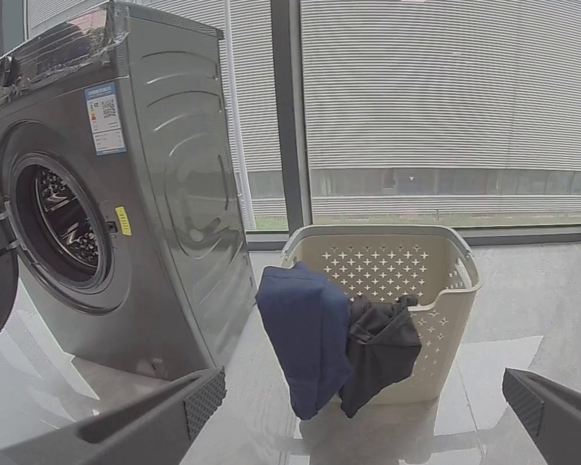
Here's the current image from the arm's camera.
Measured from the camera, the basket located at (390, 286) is 72.7 cm away.
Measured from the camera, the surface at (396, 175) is 116.3 cm away.
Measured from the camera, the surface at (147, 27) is 43.4 cm away.
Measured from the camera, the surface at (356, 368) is 47.7 cm away.
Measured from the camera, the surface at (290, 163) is 106.1 cm away.
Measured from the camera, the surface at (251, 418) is 64.2 cm away.
